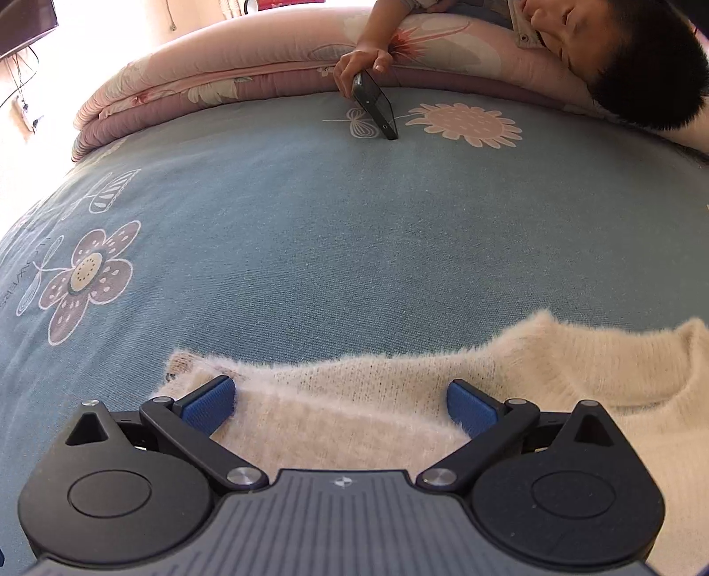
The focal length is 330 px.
So how far is the phone at (377, 106) from the sweater at (399, 398) (centimetres)?
Answer: I get 30.7 cm.
Of point (434, 116) and the phone at (377, 106), which lies nearer to the camera?
Answer: The phone at (377, 106) is nearer the lens.
camera-to-point (516, 180) minus camera-to-point (541, 377) (centimetres)?
Answer: I'd say 12.4 cm.
What distance is the pink quilt at (243, 66) from the camera at (centimetres)?
Answer: Estimated at 50.0 cm.
